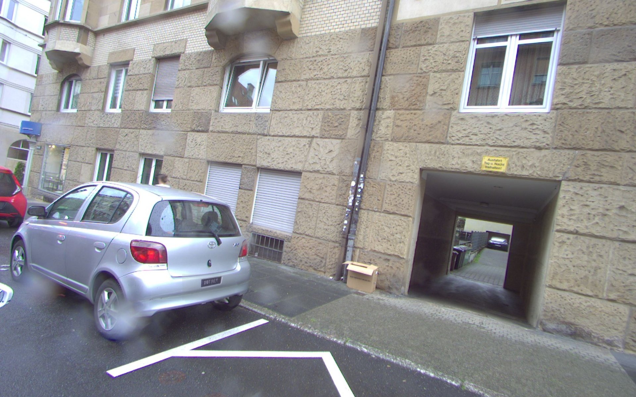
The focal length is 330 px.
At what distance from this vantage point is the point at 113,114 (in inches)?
473

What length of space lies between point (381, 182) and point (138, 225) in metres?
4.58

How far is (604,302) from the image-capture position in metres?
4.72

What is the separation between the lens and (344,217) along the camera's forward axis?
691 centimetres

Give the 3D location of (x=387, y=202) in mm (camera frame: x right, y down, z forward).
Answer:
(1333, -86, 6427)

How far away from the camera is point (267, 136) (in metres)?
8.17

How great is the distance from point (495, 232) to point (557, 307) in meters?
36.5

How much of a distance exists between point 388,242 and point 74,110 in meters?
15.0

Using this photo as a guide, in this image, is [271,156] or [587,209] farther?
[271,156]

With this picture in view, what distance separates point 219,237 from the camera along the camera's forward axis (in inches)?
145

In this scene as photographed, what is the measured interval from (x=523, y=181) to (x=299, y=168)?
4.45 m

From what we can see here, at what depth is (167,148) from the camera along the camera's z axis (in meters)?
10.1

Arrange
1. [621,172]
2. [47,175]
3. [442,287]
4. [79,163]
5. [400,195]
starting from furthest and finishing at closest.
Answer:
[47,175]
[79,163]
[442,287]
[400,195]
[621,172]

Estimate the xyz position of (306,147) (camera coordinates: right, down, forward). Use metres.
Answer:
(-0.31, -1.34, 7.53)

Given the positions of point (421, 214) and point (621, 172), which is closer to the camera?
point (621, 172)

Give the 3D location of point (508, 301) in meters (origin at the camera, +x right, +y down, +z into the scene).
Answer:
(5.70, 2.75, 9.87)

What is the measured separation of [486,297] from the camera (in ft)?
32.3

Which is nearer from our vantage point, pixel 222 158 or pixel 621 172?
pixel 621 172

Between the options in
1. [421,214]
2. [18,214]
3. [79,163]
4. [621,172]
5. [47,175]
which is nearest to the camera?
[621,172]

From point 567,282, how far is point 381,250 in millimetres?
2957

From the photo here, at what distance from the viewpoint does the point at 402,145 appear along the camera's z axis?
639 cm

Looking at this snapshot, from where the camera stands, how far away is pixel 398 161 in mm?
6378

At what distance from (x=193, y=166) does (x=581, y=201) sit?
895 centimetres
